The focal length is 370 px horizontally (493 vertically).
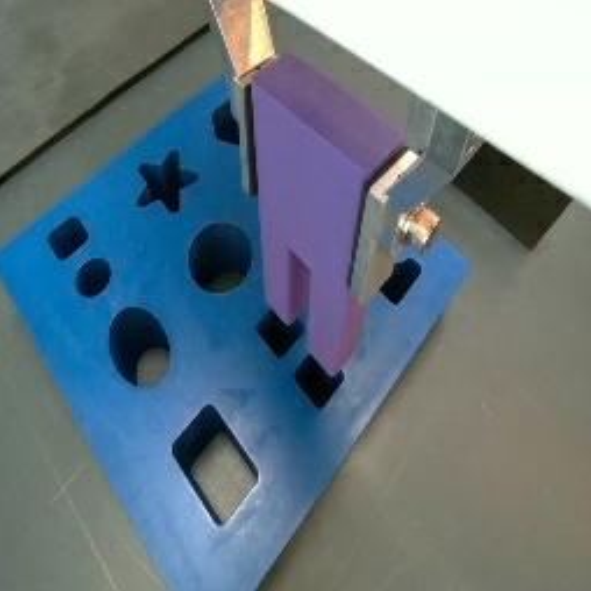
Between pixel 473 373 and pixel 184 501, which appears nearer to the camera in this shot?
pixel 184 501

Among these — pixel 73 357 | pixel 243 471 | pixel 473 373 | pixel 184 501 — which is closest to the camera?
pixel 184 501

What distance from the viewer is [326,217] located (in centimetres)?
13.3

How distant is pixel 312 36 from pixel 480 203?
232mm

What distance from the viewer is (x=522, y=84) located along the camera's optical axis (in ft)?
0.204

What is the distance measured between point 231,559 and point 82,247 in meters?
0.176

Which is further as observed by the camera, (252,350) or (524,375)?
(524,375)

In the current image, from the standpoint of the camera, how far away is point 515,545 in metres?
0.231

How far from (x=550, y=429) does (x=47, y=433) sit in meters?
0.350

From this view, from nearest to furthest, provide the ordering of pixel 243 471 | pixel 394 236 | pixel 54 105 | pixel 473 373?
pixel 394 236
pixel 243 471
pixel 473 373
pixel 54 105

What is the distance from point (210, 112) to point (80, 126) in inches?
6.03

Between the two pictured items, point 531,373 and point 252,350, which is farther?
point 531,373

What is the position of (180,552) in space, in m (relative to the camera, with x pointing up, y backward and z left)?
(-0.096, -0.178, 0.057)

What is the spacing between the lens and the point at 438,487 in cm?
24.2

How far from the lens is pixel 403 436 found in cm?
25.3

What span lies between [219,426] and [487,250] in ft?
0.809

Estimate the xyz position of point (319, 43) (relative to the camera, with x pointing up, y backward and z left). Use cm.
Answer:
(21.3, -41.0, -2.7)

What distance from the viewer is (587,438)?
25.8 centimetres

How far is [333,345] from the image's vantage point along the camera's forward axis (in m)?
0.173

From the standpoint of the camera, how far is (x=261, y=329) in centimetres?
23.4

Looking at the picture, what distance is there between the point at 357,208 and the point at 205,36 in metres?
0.369

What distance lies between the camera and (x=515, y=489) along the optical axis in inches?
9.58

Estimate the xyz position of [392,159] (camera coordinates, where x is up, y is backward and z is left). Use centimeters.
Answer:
(3.2, -11.4, -3.0)
